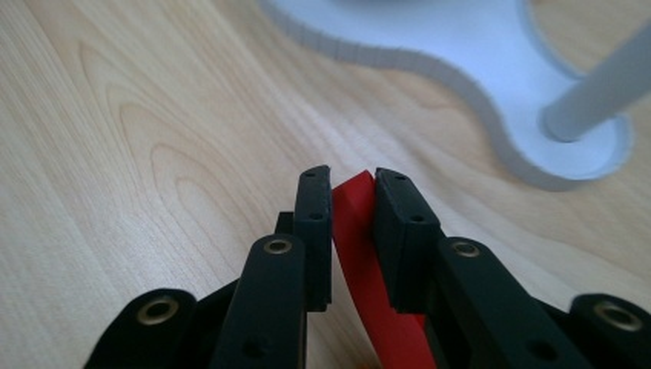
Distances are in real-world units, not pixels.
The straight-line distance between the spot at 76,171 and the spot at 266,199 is 3.5in.
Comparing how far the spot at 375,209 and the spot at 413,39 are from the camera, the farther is the spot at 413,39.
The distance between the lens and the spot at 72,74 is 6.7in.
